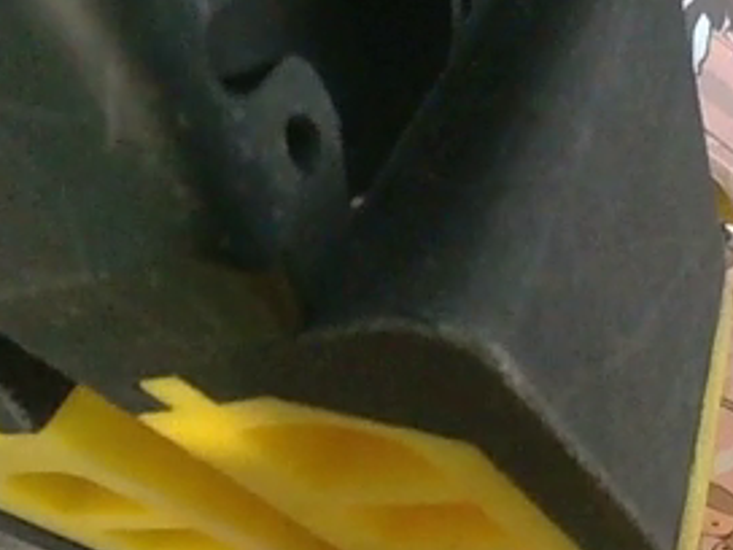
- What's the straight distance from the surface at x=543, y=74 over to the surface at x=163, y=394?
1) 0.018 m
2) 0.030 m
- 2
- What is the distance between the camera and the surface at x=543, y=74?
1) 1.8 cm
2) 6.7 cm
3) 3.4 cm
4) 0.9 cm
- 2
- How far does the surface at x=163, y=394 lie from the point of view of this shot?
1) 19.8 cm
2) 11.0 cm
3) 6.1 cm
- 3
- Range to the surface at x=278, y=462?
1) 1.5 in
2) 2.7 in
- 2
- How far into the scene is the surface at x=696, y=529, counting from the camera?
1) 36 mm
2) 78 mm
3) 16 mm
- 2
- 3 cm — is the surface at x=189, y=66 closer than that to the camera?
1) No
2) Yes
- 1
